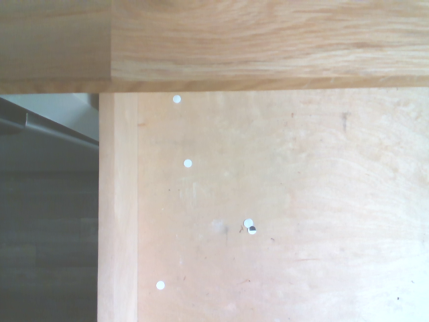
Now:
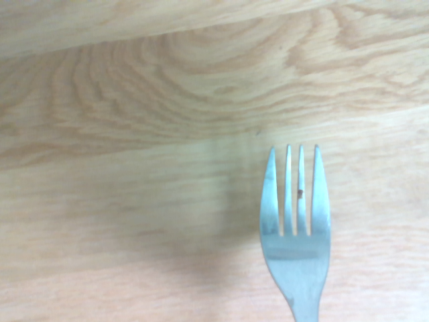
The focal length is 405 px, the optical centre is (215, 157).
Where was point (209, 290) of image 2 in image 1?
out of view
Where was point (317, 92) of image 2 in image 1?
out of view
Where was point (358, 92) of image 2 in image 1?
out of view
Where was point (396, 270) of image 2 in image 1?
out of view
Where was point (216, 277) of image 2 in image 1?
out of view
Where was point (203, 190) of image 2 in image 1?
out of view
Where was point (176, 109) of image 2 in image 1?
out of view
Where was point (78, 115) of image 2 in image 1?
out of view
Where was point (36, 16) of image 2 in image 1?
out of view
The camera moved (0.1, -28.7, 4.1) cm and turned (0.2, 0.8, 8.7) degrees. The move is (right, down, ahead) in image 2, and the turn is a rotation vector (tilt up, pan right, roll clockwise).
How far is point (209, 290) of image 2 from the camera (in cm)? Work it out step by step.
Match in image 1: out of view, so can't triangulate
Depth ≈ 18.0 cm
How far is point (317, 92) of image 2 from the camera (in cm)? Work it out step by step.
Match in image 1: out of view, so can't triangulate
Depth ≈ 18.3 cm
